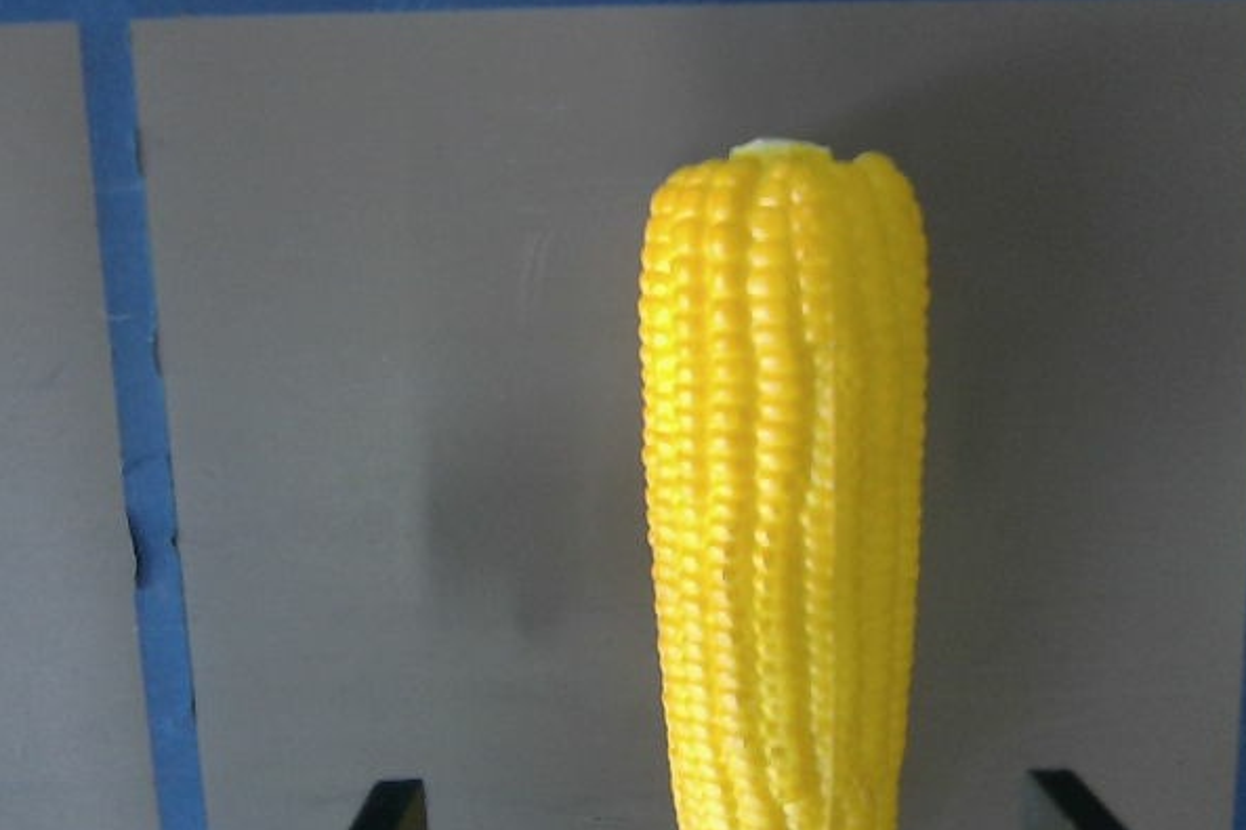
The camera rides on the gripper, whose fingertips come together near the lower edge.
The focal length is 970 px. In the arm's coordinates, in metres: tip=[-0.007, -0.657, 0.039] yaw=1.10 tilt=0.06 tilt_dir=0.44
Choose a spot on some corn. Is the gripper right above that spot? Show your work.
Corn: at (782, 286)
Going straight down, the gripper lands at: (704, 752)
Error right in the picture ≈ 0.013 m
Error up in the picture ≈ 0.084 m
Picture right, in the arm's axes = (cos(yaw), sin(yaw)) = (cos(1.10), sin(1.10)) = (0.454, 0.891)
Picture up, in the arm's axes = (-sin(yaw), cos(yaw)) = (-0.891, 0.454)
Move = error right × picture right + error up × picture up = 0.013 × (0.454, 0.891) + 0.084 × (-0.891, 0.454) = (-0.069, 0.050) m
Target = tip + move = (-0.007, -0.657) + (-0.069, 0.050) = (-0.076, -0.607) m
Length of the move = √((-0.069)² + 0.050²) = 0.085 m
Lined up (within 0.02 m)? 0.085 ≥ 0.02, so no
